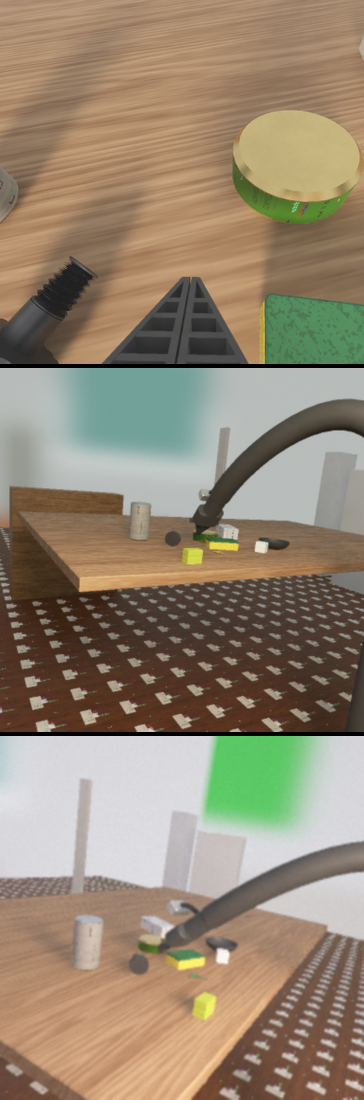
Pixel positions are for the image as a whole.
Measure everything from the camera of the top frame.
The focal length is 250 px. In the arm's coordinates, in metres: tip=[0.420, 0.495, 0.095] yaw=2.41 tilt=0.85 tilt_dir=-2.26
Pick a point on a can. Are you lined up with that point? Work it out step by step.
Can: pixel (295, 166)
Where the gripper would land, going straight down: (199, 314)
Offset right in the picture: about 0.060 m
Offset up in the picture: about 0.077 m
Picture right, in the arm's axes = (cos(yaw), sin(yaw)) = (cos(2.41), sin(2.41)) = (-0.744, 0.668)
Picture up, in the arm's axes = (-sin(yaw), cos(yaw)) = (-0.668, -0.744)
Move = offset right * picture right + offset up * picture up = 0.060 * (-0.744, 0.668) + 0.077 * (-0.668, -0.744) = (-0.096, -0.017) m
Goal = tip + move = (0.420, 0.495) + (-0.096, -0.017) = (0.324, 0.478) m
Distance to move = sqrt((-0.096)^2 + (-0.017)^2) = 0.097 m
Lined up (within 0.02 m)? 0.097 >= 0.02, so no
